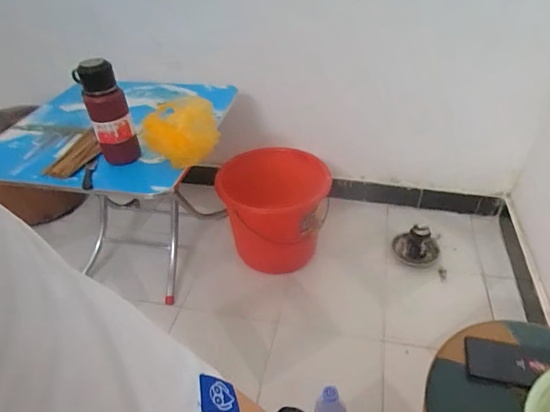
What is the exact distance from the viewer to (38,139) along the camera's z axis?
109.0 cm

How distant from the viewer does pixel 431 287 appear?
125.8 cm

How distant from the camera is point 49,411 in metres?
0.172

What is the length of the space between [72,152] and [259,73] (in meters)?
0.577

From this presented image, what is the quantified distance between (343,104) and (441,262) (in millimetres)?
608

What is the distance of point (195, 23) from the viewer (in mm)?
1036

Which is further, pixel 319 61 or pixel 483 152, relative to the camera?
pixel 483 152

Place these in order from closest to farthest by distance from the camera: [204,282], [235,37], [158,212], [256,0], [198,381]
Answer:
1. [198,381]
2. [256,0]
3. [235,37]
4. [204,282]
5. [158,212]

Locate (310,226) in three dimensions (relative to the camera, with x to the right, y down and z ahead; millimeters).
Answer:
(108, 62, 1229)

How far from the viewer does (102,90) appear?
2.856ft

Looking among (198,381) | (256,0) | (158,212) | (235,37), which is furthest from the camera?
(158,212)

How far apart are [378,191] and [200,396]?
1.449 meters

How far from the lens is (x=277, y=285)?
1303 mm

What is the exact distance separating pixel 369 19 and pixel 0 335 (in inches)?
39.37

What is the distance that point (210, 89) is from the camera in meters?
1.349

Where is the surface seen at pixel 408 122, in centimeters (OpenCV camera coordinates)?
(44.8, -28.0, 135.6)

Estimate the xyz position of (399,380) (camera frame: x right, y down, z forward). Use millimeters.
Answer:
(314, 438, 1012)

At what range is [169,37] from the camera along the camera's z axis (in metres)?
1.168

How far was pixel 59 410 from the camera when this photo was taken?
0.173 meters

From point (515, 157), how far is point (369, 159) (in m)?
0.480

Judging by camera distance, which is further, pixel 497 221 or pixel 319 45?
pixel 497 221

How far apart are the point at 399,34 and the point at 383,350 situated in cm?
82.9

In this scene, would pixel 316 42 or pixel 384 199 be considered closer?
pixel 316 42
